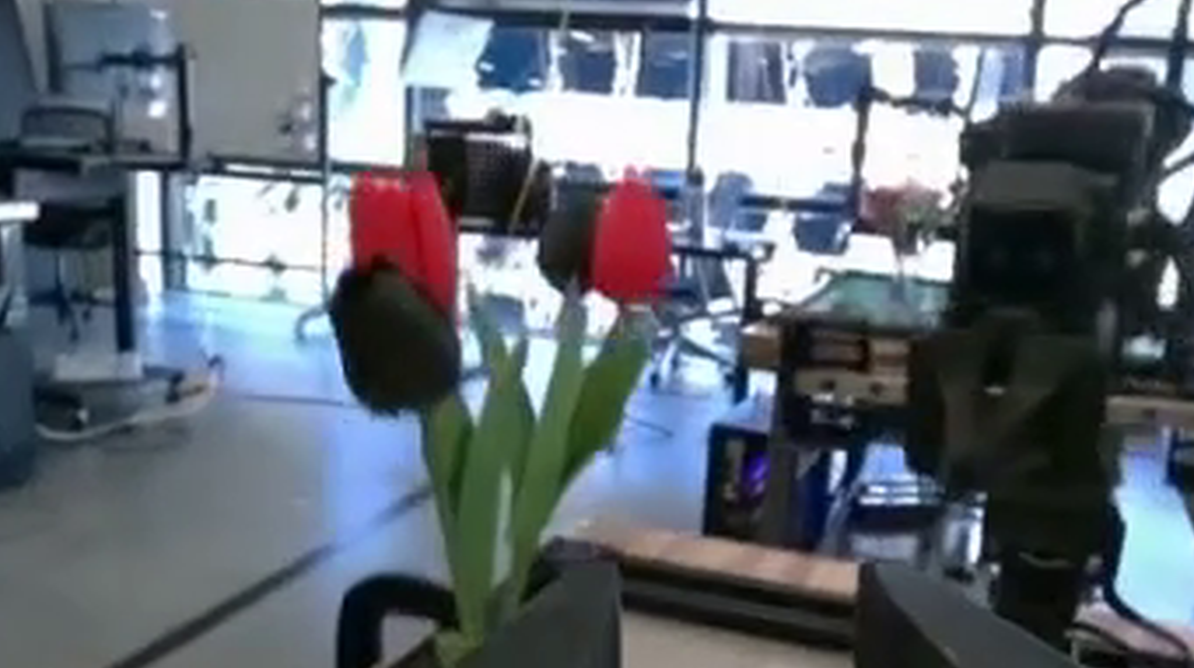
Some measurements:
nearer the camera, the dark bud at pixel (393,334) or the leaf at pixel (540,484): dark bud
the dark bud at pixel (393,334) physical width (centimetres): 3
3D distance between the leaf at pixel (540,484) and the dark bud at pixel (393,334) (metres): 0.14
